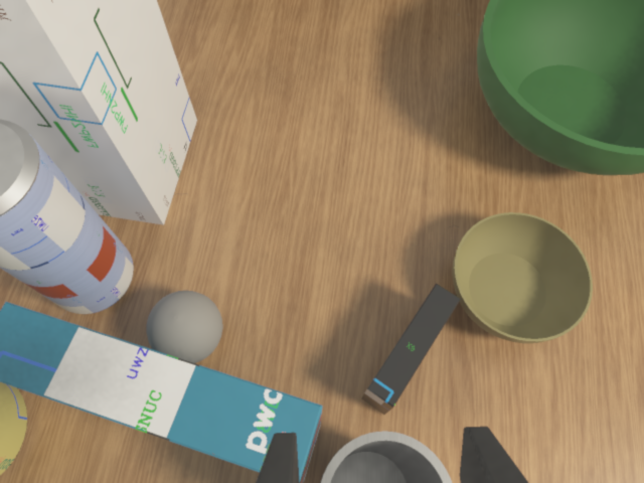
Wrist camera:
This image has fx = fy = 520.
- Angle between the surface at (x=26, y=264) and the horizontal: 90 deg
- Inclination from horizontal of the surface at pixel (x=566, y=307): 56 deg
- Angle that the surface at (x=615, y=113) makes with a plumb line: 90 deg
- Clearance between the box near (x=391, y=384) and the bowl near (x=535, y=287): 0.5 centimeters
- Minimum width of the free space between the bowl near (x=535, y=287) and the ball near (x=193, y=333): 13.9 centimeters
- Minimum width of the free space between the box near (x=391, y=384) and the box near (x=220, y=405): 2.8 centimeters
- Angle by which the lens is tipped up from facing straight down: 24 deg
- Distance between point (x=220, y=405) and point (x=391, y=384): 10.0 centimeters
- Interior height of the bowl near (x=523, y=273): 2.8 centimeters
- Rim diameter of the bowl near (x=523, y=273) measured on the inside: 7.8 centimeters
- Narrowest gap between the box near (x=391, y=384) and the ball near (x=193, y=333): 8.8 centimeters
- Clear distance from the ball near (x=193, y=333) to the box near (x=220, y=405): 0.5 centimeters
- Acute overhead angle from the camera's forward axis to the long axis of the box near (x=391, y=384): 34 deg
